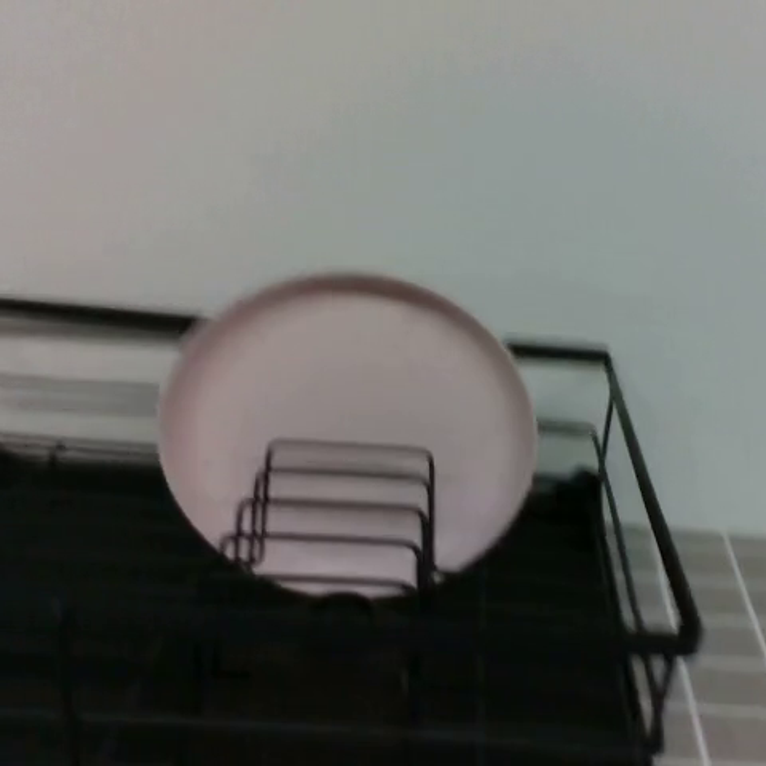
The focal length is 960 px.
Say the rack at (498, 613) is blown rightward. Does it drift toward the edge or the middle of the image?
The edge
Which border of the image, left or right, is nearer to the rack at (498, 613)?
Right
